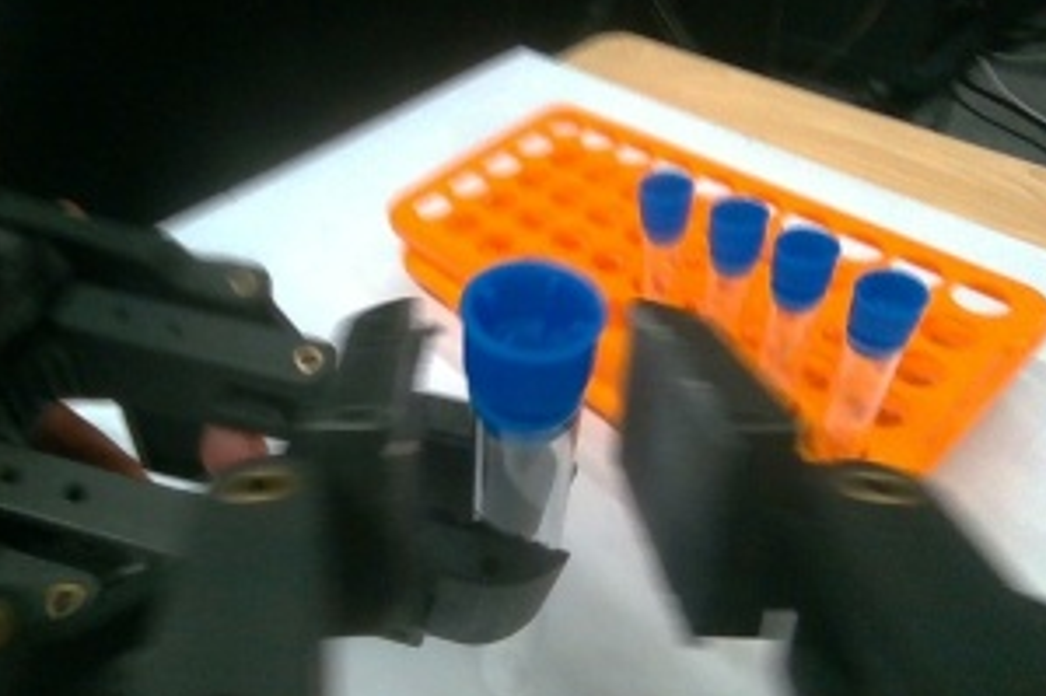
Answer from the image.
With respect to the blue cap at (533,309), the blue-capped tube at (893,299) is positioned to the right in the frame.
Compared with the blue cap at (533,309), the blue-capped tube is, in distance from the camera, farther.
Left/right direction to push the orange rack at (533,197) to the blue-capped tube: right.
